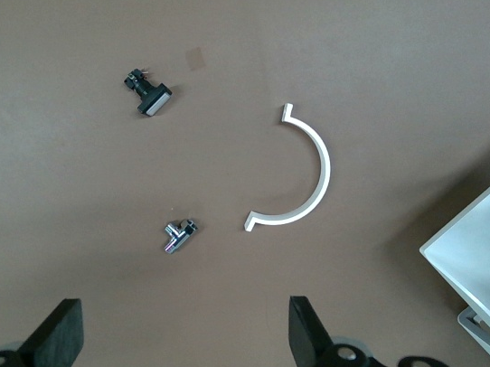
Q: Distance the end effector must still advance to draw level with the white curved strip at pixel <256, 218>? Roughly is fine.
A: Looks like 36 centimeters.
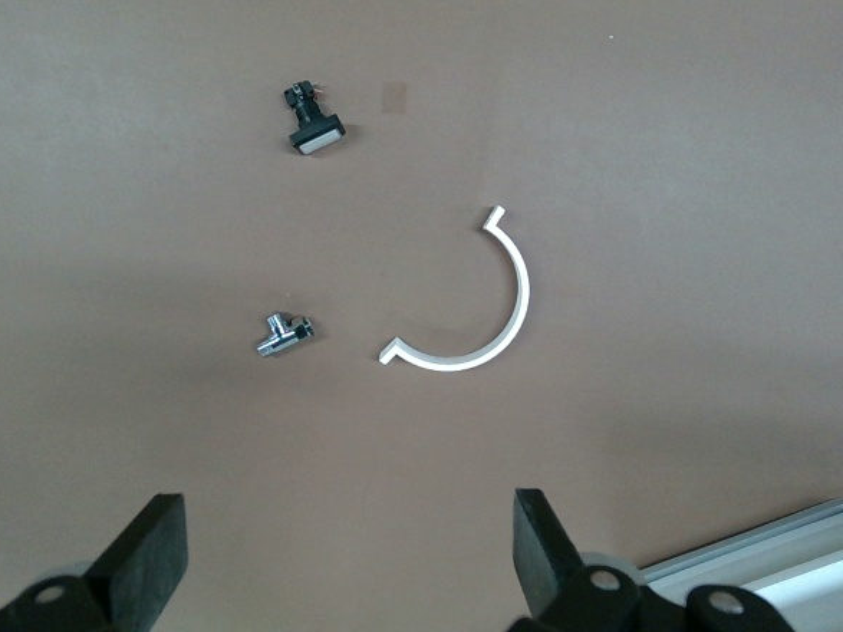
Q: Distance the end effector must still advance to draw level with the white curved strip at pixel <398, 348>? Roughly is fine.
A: Looks like 40 centimeters.
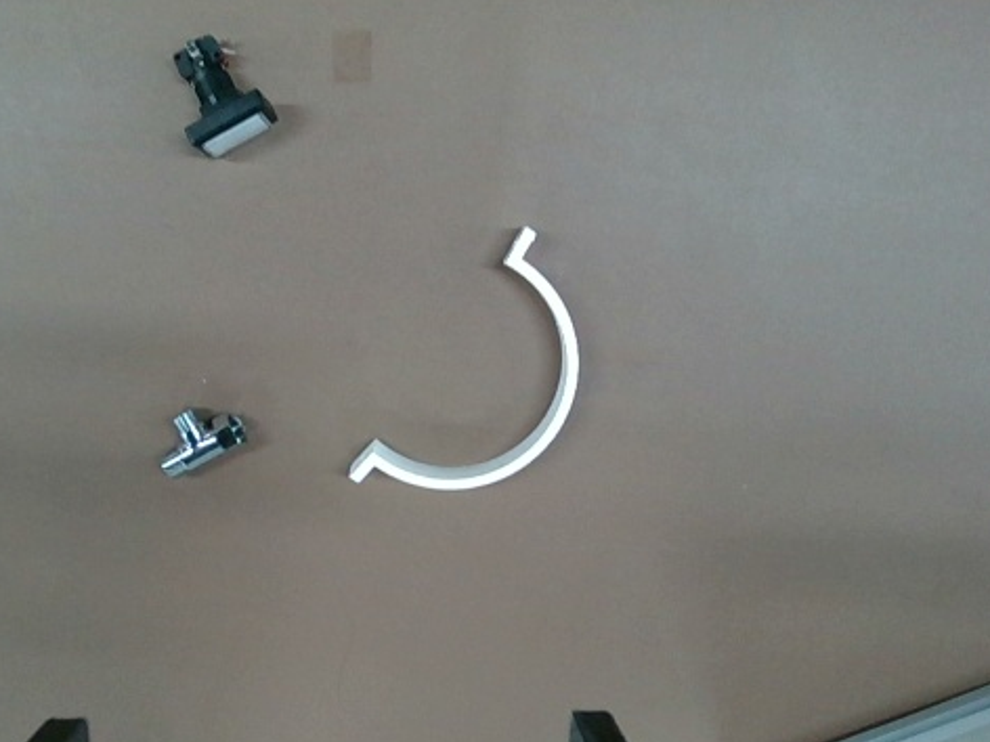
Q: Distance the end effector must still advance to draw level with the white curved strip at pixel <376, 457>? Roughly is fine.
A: Looks like 37 centimeters.
